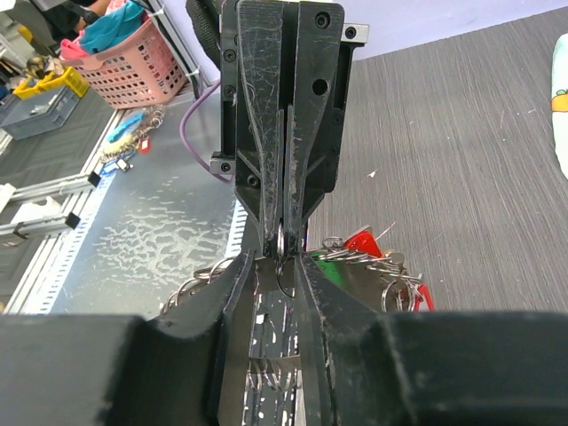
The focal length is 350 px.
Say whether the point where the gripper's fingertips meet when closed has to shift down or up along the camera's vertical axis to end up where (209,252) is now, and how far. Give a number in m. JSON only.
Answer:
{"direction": "down", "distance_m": 0.039}

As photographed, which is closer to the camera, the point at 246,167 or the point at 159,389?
the point at 159,389

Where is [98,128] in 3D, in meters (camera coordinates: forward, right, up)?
(2.744, -1.437, 0.704)

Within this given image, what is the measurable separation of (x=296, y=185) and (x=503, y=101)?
1.760 ft

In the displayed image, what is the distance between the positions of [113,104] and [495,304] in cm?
97.8

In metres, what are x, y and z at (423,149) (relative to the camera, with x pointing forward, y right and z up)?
(0.535, 0.223, 0.104)

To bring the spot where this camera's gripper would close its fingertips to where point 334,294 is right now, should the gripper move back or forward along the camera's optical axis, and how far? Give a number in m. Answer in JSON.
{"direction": "back", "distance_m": 0.054}

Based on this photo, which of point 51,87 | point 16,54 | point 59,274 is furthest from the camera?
point 16,54

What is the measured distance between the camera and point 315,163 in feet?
0.641

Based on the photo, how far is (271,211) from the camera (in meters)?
0.149

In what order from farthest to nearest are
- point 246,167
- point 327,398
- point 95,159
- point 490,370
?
point 95,159 > point 246,167 > point 327,398 > point 490,370

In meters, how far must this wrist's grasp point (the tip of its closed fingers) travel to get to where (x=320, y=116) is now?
0.069

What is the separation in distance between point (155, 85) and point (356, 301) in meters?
0.891

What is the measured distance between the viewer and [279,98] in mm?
161

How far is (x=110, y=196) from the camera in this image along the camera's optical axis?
745 millimetres

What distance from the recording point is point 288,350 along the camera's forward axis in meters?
0.429

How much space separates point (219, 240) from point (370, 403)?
53.7 cm

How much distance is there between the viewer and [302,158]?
155 mm

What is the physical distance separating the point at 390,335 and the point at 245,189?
167 millimetres

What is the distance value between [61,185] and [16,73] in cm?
392.8

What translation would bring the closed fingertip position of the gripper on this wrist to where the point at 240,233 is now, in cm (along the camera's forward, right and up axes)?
(41.1, -6.1, -0.9)

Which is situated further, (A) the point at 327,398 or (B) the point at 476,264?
(B) the point at 476,264

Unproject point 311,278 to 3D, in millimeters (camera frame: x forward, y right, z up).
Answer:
(109, 10, -19)

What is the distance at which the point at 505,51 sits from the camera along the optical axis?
1.951 ft

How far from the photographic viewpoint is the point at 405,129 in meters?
0.571

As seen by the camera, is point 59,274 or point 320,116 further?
point 59,274

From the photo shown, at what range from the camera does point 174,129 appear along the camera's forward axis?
0.812 meters
